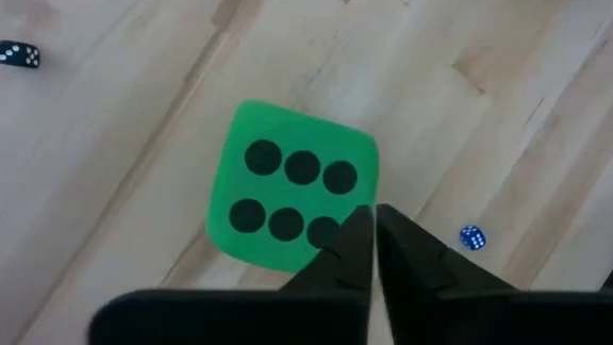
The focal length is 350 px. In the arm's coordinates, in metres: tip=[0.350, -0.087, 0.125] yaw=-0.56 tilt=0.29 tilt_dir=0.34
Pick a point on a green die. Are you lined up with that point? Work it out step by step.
Green die: pixel (296, 178)
Where the gripper would land: (342, 181)
Error right in the image: about -0.023 m
Error up in the image: about 0.002 m
Image right, in the arm's axes = (cos(yaw), sin(yaw)) = (cos(-0.56), sin(-0.56)) = (0.847, -0.531)
Image up, in the arm's axes = (-sin(yaw), cos(yaw)) = (0.531, 0.847)
Move = error right * image right + error up * image up = -0.023 * (0.847, -0.531) + 0.002 * (0.531, 0.847) = (-0.018, 0.014) m
Target = tip + move = (0.350, -0.087) + (-0.018, 0.014) = (0.332, -0.073) m
Length of the move = sqrt((-0.018)^2 + 0.014^2) = 0.023 m
Lined up (within 0.02 m)? 0.023 >= 0.02, so no
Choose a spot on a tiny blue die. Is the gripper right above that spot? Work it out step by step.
Tiny blue die: pixel (471, 234)
Where the gripper would land: (342, 181)
Error right in the image: about 0.114 m
Error up in the image: about -0.059 m
Image right, in the arm's axes = (cos(yaw), sin(yaw)) = (cos(-0.56), sin(-0.56)) = (0.847, -0.531)
Image up, in the arm's axes = (-sin(yaw), cos(yaw)) = (0.531, 0.847)
Move = error right * image right + error up * image up = 0.114 * (0.847, -0.531) + (-0.059) * (0.531, 0.847) = (0.065, -0.111) m
Target = tip + move = (0.350, -0.087) + (0.065, -0.111) = (0.415, -0.198) m
Length of the move = sqrt(0.065^2 + (-0.111)^2) = 0.129 m
Lined up (within 0.02 m)? 0.129 >= 0.02, so no
